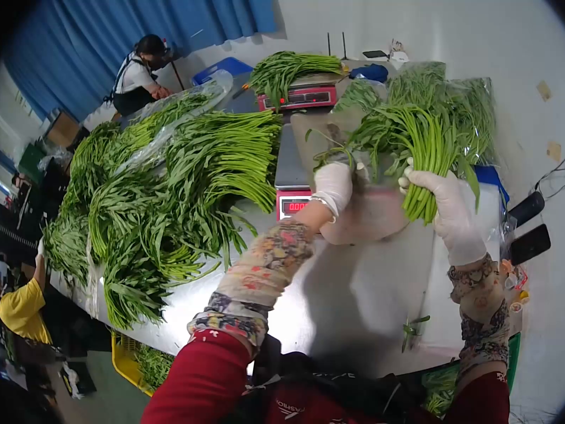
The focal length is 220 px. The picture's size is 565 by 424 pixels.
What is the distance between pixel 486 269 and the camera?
0.174m

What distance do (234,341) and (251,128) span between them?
1.870 ft

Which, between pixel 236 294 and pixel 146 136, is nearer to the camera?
pixel 236 294

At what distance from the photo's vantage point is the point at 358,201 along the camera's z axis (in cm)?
46.1

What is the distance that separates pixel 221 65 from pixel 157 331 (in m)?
2.054

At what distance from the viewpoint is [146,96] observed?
5.524 feet

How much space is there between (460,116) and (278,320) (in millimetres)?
809

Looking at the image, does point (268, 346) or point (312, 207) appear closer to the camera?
point (268, 346)

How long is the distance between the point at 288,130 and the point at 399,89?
1.420 ft

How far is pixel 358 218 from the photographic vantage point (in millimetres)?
443

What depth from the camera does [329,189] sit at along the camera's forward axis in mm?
372

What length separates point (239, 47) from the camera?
1.565 meters

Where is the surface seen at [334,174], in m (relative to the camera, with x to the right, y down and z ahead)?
(0.092, -0.067, 0.378)

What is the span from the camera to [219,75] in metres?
0.906

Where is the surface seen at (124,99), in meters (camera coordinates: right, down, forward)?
(-1.516, -1.072, 1.442)

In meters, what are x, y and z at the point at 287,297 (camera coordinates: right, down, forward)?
(0.012, 0.212, 0.505)

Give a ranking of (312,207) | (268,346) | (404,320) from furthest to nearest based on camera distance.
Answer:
(404,320)
(312,207)
(268,346)

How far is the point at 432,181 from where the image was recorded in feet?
0.723

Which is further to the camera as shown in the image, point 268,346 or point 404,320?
point 404,320

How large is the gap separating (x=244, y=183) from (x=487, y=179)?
0.771m

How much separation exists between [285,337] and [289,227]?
32.0 cm

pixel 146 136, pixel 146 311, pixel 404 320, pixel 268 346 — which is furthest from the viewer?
pixel 146 136

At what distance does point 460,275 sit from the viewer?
0.212 meters
